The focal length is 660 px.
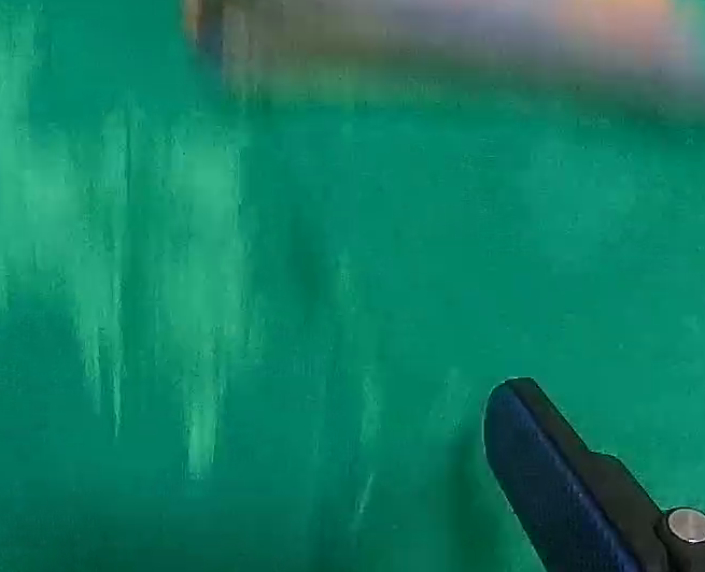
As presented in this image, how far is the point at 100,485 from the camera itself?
12.2 centimetres

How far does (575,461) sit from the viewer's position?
0.094 m

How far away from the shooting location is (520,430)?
0.366 ft

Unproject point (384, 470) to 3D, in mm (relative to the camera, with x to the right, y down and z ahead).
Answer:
(8, 41, 143)

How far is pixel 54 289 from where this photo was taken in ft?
0.438

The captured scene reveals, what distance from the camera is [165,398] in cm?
13.3

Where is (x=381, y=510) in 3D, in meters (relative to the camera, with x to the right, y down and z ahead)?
(0.008, 0.049, 0.139)

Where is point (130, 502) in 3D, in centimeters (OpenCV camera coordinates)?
(-4.2, 4.4, 12.3)

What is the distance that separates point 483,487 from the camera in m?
0.149

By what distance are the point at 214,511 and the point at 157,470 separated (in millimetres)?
14

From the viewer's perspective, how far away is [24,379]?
12.4cm

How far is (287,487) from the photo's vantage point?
13.5 centimetres

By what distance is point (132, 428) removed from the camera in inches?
5.06

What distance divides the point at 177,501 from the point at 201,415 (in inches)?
0.75
